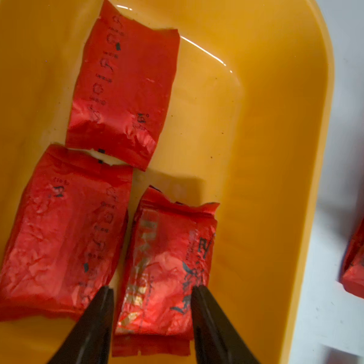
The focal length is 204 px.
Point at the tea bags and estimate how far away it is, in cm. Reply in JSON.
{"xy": [118, 94], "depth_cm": 12.2}
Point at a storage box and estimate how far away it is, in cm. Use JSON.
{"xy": [259, 158], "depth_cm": 14.6}
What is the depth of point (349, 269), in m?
0.20
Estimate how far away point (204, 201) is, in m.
0.16
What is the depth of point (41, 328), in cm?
12.4
